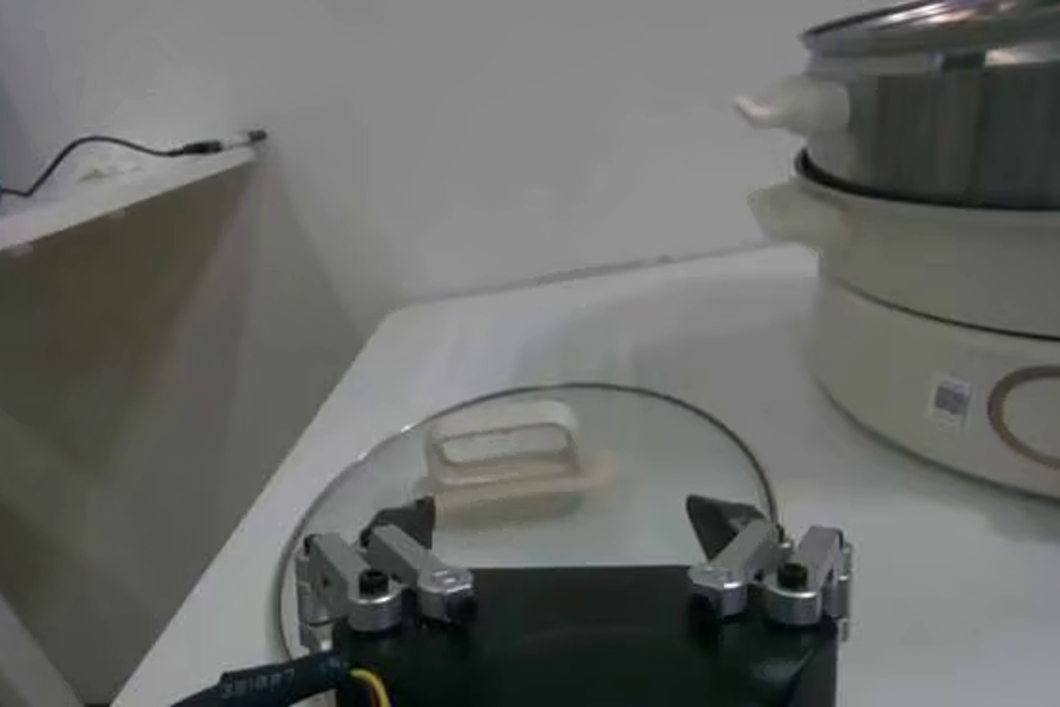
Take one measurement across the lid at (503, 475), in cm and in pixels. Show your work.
True size ≈ 28.1 cm
Endpoints: (337, 478), (761, 471)
Size in the image = √((761 - 337)² + (478 - 471)²) = 424 px
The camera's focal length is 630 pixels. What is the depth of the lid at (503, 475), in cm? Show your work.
Distance = focal length · true size / size in the image = 630 · 28.1 / 424 = 41.8 cm
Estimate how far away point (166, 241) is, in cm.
75.0
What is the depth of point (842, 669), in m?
0.257
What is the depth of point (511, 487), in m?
0.351
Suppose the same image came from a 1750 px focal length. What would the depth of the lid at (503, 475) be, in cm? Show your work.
Distance = focal length · true size / size in the image = 1750 · 28.1 / 424 = 116.0 cm
